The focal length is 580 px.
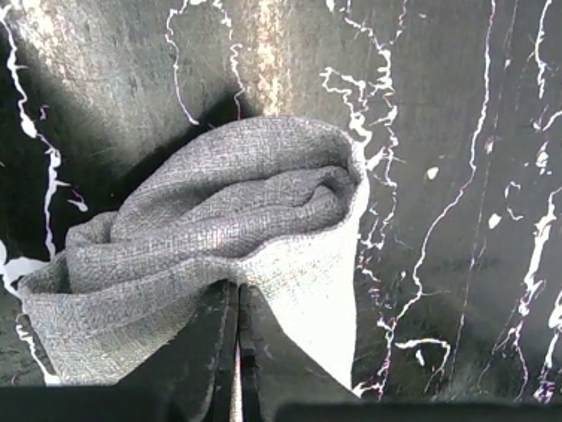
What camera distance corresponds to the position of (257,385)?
0.266 feet

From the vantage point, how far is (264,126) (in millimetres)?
141

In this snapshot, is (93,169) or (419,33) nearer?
(93,169)

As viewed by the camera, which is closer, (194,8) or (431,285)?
(194,8)

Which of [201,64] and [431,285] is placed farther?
[431,285]

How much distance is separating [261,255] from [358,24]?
72mm

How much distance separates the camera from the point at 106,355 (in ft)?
0.443

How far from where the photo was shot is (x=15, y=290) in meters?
0.136

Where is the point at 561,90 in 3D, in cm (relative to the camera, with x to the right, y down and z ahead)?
(10.3, -4.4, 21.9)

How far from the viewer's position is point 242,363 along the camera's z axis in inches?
3.62

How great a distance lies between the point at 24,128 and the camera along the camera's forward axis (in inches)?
4.81

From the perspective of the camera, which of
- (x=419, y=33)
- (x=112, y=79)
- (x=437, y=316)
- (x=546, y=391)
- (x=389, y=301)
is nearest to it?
(x=112, y=79)

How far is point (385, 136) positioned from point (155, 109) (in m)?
0.076

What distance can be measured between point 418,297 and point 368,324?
24 millimetres

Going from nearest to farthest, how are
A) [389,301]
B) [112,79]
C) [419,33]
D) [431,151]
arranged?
1. [112,79]
2. [419,33]
3. [431,151]
4. [389,301]

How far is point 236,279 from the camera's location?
12.7 cm

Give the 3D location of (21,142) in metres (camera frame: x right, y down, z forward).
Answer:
(-0.056, -0.015, 0.123)

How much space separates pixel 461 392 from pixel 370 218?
0.445ft

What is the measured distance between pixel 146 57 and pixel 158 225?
0.127 ft

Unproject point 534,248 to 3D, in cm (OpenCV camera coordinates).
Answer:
(11.0, 1.6, 25.8)

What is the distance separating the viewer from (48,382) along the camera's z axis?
6.00 inches

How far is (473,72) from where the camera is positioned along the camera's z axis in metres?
0.189

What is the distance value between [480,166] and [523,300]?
0.305ft
